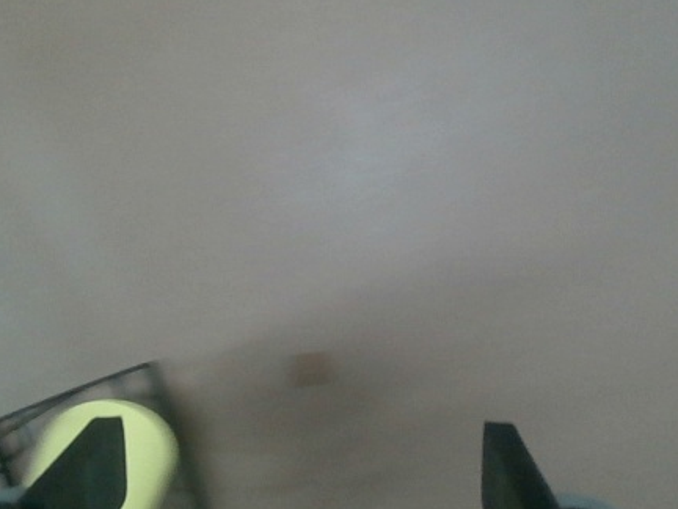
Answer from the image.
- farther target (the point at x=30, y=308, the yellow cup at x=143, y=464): The point at x=30, y=308
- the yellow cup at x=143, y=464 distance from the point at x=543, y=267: 29 centimeters
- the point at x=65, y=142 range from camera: 44 centimeters
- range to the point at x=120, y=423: 15 centimeters
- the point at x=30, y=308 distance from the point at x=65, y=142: 12 centimeters
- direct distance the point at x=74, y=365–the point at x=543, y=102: 39 centimeters
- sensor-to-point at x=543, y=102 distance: 42 centimeters
